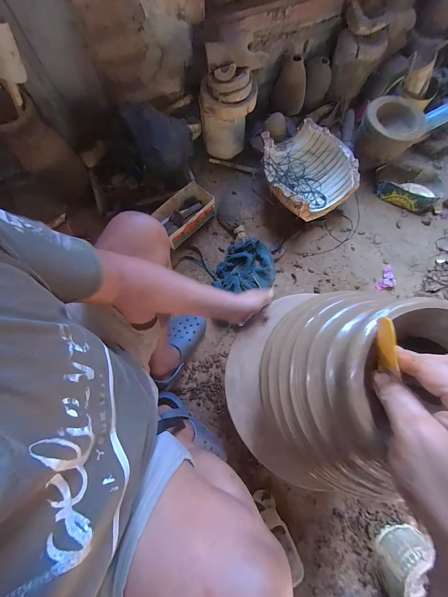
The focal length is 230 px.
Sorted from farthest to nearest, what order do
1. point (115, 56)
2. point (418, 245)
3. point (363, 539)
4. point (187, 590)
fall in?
point (418, 245) → point (115, 56) → point (363, 539) → point (187, 590)

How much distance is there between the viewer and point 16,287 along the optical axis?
198 mm

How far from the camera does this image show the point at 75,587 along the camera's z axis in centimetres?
17.5

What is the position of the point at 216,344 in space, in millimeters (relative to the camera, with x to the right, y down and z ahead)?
(-27, 157, 797)

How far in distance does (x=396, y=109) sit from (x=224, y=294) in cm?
94.3

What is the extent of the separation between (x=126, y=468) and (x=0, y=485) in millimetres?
157

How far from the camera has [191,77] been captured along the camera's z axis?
830 mm

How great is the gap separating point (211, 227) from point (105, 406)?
2.482 feet

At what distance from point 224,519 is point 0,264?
381 mm

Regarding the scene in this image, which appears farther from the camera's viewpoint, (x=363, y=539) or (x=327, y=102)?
(x=327, y=102)

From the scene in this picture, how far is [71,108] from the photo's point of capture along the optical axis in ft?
2.49

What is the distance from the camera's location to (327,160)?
0.89 meters

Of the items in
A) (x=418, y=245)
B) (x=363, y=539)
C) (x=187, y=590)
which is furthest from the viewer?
(x=418, y=245)

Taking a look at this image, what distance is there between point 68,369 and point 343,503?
0.84 metres

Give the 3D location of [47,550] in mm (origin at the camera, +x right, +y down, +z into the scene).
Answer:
(-125, 179, 165)

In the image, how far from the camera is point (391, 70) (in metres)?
0.91

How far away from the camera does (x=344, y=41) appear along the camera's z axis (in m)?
0.86

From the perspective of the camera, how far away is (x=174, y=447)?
41.4cm

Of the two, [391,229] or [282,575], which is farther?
[391,229]

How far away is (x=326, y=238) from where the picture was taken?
90.4cm

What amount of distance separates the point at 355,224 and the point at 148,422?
97.2cm

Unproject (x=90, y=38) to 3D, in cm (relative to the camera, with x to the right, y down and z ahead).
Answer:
(-38.6, -75.3, 67.5)
